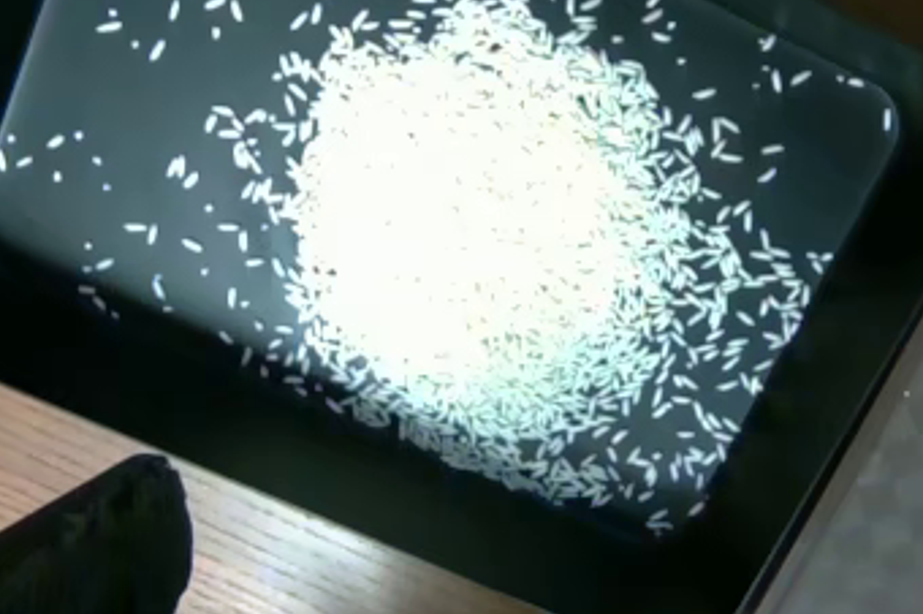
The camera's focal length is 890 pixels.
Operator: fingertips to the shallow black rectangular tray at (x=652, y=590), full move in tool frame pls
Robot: Right: 2.9 cm, down: 16.4 cm and forward: 12.2 cm.
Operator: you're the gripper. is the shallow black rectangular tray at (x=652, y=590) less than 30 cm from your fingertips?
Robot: Yes.
